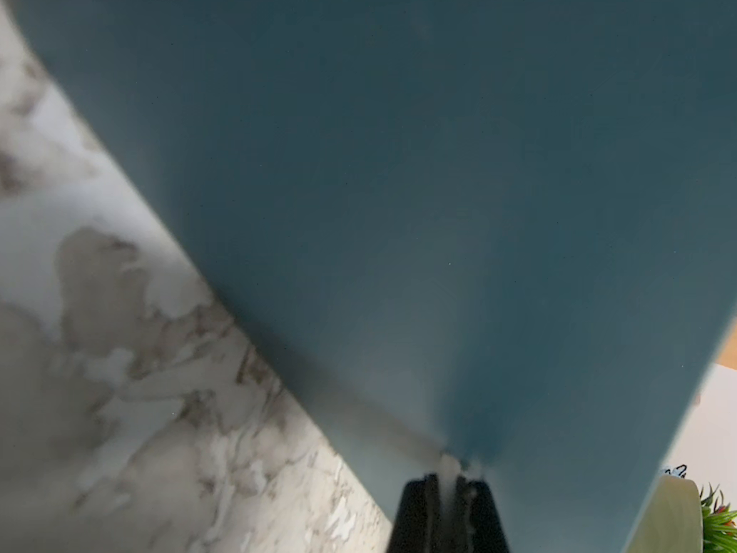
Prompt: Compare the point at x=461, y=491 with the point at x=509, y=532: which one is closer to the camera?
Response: That would be the point at x=461, y=491.

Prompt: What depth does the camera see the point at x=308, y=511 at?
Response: 12.2cm, roughly.

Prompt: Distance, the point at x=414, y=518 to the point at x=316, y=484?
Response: Approximately 4.4cm.

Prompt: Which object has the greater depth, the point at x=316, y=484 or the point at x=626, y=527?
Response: The point at x=316, y=484.

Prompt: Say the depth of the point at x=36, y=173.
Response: It's 5.6cm away.

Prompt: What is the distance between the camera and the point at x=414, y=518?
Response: About 8.5cm.

